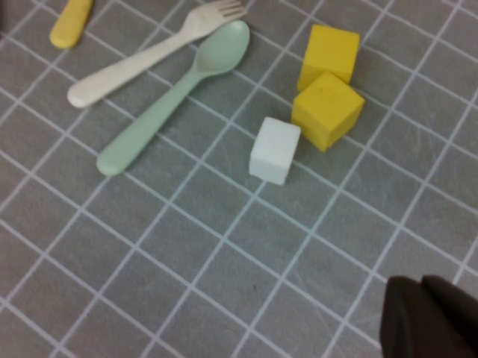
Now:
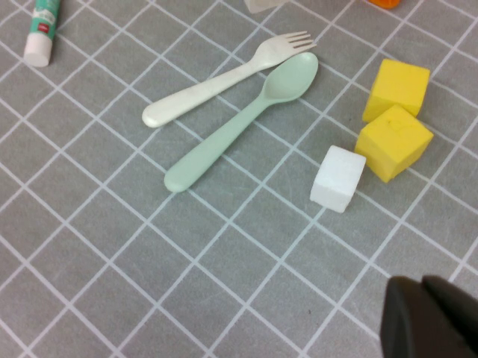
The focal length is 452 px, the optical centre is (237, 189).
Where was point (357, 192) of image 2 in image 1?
[295, 163]
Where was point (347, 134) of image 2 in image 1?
[283, 105]
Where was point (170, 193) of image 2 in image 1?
[104, 177]
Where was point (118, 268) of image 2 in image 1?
[54, 260]
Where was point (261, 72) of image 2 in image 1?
[191, 44]
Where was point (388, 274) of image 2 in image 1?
[330, 244]
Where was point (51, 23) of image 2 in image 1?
out of view
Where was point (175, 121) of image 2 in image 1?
[105, 99]
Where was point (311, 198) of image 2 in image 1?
[251, 173]
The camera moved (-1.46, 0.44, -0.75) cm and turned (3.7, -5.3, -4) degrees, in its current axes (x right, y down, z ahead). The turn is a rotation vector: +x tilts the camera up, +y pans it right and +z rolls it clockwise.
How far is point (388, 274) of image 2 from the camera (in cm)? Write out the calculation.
In image 1: (330, 244)
Lens distortion: small
Corrected for the turn = (330, 244) rotated by (-3.7, 5.3, 4) degrees = (370, 284)
Parallax in x = 370 - 388 = -18 px
Pixels from centre = 370 - 237 = 133 px
Depth = (focal length × move right - pixels from centre × move ahead) / parallax = (452 × (-1.46) - 133 × (-0.75)) / (-18) = (-659.92 - (-99.75)) / (-18) = -560.17 / (-18) = 31.1 cm
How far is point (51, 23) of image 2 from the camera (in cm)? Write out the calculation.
In image 1: out of view, so can't triangulate
Depth by eye ≈ 40.4 cm
